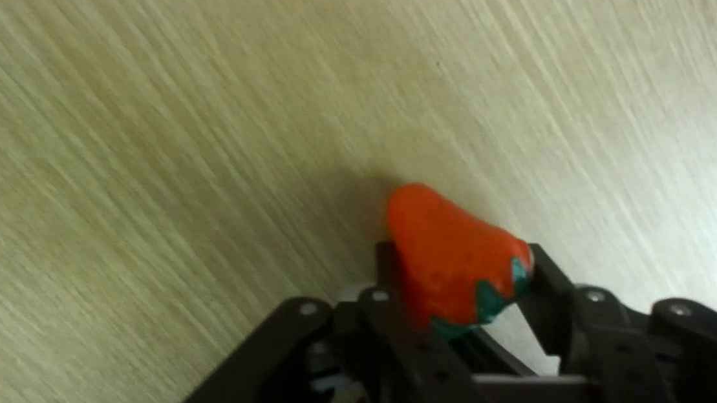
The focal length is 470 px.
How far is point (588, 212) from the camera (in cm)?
18.4
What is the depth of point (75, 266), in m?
0.15
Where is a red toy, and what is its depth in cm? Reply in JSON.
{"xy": [457, 250], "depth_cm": 13.9}
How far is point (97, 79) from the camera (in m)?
0.14
